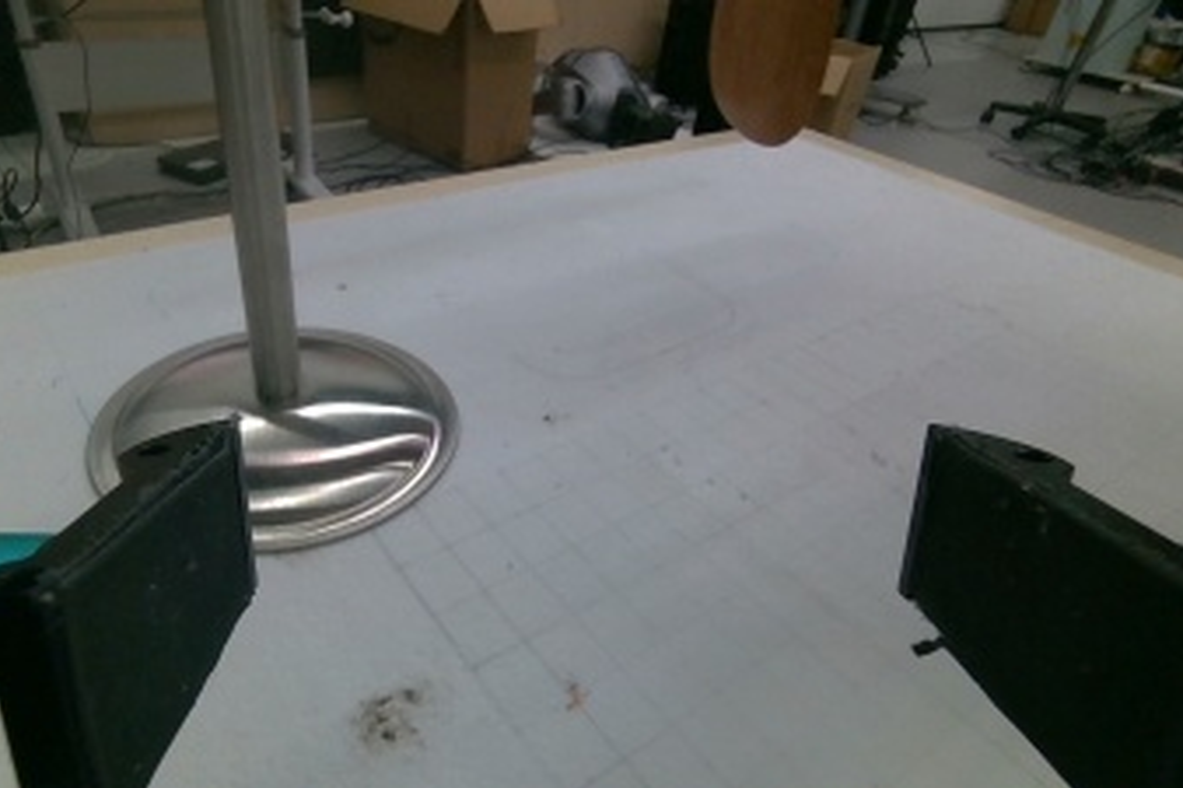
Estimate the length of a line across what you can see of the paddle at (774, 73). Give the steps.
True span ≈ 3.6 cm
Opposite edges: (712, 73), (824, 73)
Span in pixels = 824 − 712 = 112 px
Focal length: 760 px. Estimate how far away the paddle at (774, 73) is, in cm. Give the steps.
Distance = focal length × true span ÷ span in pixels = 760 × 3.6 ÷ 112 = 24.4 cm
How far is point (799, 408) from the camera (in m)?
0.364
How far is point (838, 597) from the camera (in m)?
0.271
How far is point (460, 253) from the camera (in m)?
0.471
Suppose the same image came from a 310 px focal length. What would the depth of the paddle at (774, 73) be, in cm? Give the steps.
Distance = focal length × true span ÷ span in pixels = 310 × 3.6 ÷ 112 = 10.0 cm
